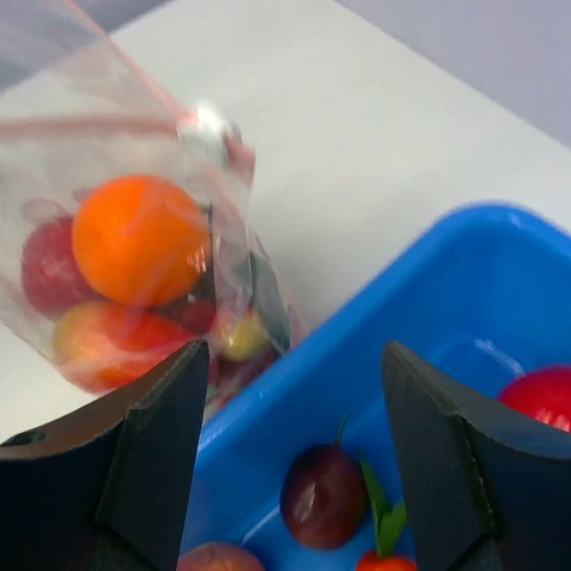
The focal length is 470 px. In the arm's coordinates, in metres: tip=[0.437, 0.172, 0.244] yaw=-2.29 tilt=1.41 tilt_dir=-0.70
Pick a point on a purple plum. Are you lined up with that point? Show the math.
Purple plum: pixel (324, 494)
Going straight down, the gripper lands at: (334, 460)
Gap right in the image ≈ -0.007 m
Gap up in the image ≈ -0.021 m
Image right, in the arm's axes = (cos(yaw), sin(yaw)) = (cos(-2.29), sin(-2.29)) = (-0.659, -0.752)
Image up, in the arm's axes = (-sin(yaw), cos(yaw)) = (0.752, -0.659)
Move = gap right × image right + gap up × image up = -0.007 × (-0.659, -0.752) + (-0.021) × (0.752, -0.659) = (-0.011, 0.019) m
Target = tip + move = (0.437, 0.172) + (-0.011, 0.019) = (0.426, 0.191) m
Length of the move = √((-0.011)² + 0.019²) = 0.022 m
Lined up (within 0.02 m)? 0.022 ≥ 0.02, so no
